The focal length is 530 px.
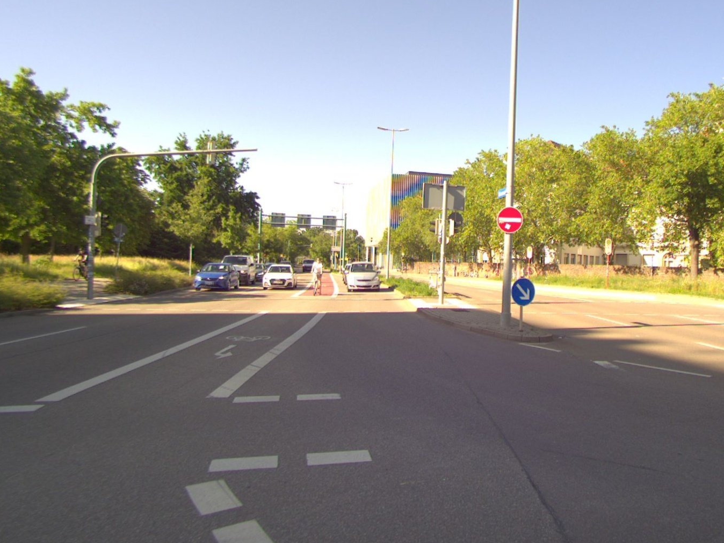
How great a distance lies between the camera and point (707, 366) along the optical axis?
759 centimetres

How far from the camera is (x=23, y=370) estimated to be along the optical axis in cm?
763

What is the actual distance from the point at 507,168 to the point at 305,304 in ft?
182

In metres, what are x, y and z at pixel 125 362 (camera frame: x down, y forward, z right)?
(1.30, 8.17, -3.50)

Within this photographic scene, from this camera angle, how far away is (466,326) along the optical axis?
41.4ft

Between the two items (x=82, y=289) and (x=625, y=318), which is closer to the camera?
(x=625, y=318)

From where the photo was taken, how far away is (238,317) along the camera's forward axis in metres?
15.0

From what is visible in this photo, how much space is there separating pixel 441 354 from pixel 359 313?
748 cm

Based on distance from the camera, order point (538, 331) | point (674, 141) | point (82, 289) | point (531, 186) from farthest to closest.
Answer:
point (531, 186) > point (674, 141) > point (82, 289) > point (538, 331)

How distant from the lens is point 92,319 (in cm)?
1416

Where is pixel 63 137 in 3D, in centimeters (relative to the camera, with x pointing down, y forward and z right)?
(-765, 3275, -1766)

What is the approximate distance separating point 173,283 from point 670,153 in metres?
33.3

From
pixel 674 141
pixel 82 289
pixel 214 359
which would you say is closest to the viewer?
pixel 214 359

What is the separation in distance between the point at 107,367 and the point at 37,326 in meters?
5.99

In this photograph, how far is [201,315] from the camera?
15502 mm

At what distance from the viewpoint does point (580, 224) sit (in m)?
53.8

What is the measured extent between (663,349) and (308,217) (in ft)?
202

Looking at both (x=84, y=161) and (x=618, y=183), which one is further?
(x=618, y=183)

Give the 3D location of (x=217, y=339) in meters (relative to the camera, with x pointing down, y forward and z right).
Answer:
(1.28, 10.68, -2.82)

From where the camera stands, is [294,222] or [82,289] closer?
[82,289]

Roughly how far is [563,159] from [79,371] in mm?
57795

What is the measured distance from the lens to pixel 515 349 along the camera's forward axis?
30.3ft

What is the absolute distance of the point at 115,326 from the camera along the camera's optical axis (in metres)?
12.6
